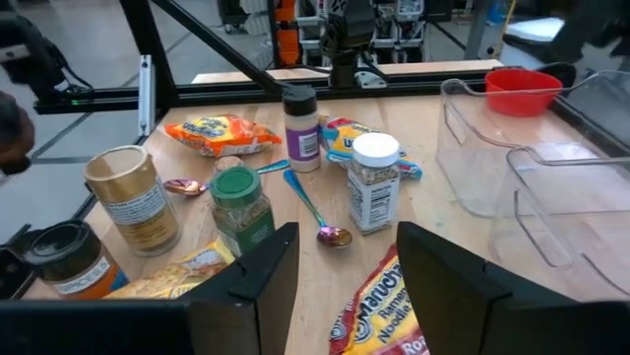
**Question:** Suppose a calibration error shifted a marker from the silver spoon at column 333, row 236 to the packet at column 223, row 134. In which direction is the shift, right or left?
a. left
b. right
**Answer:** a

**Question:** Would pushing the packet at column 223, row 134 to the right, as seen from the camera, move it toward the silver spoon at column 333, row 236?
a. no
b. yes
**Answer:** b

